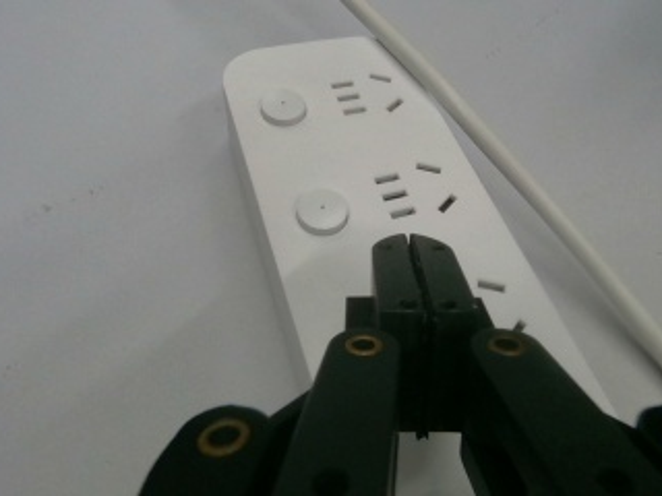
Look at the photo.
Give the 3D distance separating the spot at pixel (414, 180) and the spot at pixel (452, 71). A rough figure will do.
Close to 100 millimeters.
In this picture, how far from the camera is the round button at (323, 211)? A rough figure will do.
The depth is 125 millimeters.
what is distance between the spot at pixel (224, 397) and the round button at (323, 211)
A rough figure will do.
It comes to 60 millimeters.
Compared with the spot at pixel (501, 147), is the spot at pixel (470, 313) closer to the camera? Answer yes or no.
yes
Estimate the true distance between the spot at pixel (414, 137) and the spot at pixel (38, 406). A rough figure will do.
I'd say 134 millimeters.
